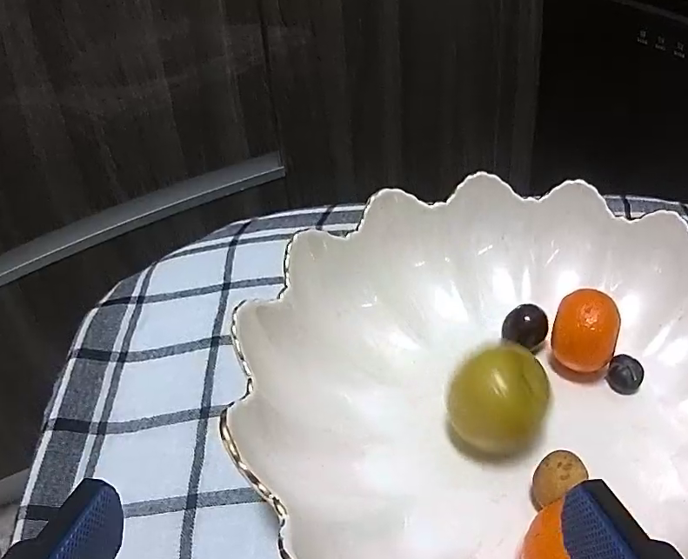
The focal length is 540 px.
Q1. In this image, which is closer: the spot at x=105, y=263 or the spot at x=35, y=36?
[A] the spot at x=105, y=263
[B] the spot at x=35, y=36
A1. [B] the spot at x=35, y=36

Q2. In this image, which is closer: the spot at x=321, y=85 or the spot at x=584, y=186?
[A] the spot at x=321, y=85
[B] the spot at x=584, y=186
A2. [B] the spot at x=584, y=186

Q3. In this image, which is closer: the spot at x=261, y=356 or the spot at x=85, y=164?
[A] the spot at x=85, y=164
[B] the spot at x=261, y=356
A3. [B] the spot at x=261, y=356

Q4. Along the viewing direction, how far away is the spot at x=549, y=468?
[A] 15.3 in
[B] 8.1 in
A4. [B] 8.1 in

